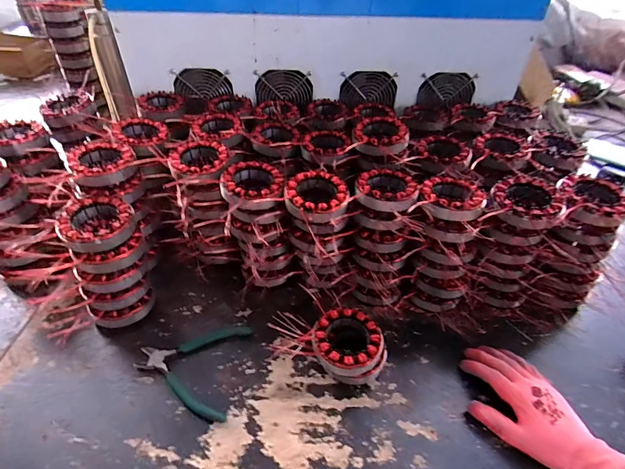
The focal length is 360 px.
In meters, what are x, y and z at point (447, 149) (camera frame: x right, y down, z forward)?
(0.248, -0.157, 0.656)

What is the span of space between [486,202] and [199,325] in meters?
0.444

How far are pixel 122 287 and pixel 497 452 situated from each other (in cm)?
50.6

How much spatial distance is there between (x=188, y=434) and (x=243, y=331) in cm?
14.6

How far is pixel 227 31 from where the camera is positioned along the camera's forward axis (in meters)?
0.648

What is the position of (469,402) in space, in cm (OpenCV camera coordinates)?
(19.5, 20.7, 44.0)

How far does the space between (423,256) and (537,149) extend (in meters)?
0.275

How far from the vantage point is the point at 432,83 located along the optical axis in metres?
0.707

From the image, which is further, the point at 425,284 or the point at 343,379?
the point at 425,284

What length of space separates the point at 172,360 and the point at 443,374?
1.208 ft

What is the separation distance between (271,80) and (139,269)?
43.8 cm

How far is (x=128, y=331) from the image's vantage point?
511 millimetres

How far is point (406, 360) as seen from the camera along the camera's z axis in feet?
1.633

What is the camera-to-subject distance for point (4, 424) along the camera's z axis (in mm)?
409

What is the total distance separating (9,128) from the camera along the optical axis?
1.833 ft

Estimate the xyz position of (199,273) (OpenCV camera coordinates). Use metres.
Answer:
(-0.187, 0.064, 0.591)

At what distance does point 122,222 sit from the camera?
1.496 ft

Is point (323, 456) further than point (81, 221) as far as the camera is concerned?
No

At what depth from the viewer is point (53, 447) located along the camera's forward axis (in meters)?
0.394

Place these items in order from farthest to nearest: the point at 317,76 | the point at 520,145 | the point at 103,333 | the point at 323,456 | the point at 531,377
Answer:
the point at 317,76, the point at 520,145, the point at 103,333, the point at 531,377, the point at 323,456

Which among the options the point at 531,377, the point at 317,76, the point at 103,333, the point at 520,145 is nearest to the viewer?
the point at 531,377

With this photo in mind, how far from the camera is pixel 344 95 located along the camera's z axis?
71.6cm

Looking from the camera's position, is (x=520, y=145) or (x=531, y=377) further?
(x=520, y=145)
